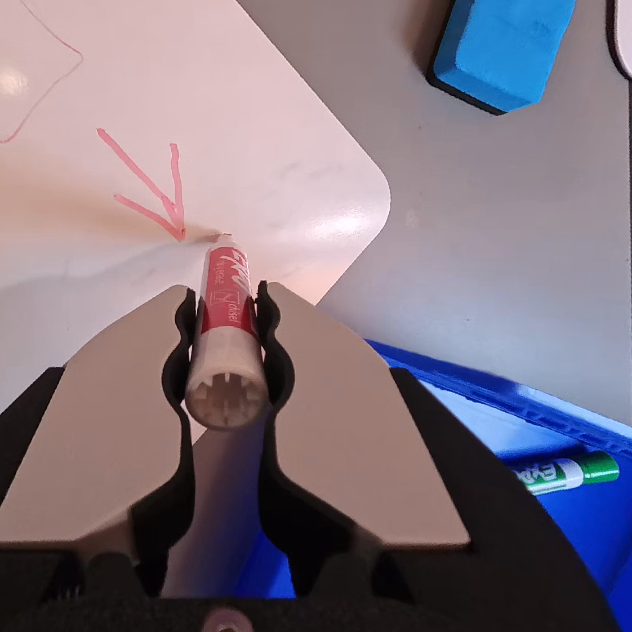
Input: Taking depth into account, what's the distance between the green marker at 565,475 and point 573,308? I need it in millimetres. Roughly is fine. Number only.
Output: 96
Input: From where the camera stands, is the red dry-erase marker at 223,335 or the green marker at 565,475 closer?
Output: red dry-erase marker
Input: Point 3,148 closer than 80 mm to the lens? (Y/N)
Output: N.
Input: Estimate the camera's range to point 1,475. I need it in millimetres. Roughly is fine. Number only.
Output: 63
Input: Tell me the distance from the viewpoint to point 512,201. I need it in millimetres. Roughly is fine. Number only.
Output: 268
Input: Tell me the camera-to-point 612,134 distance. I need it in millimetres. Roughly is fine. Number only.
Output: 286
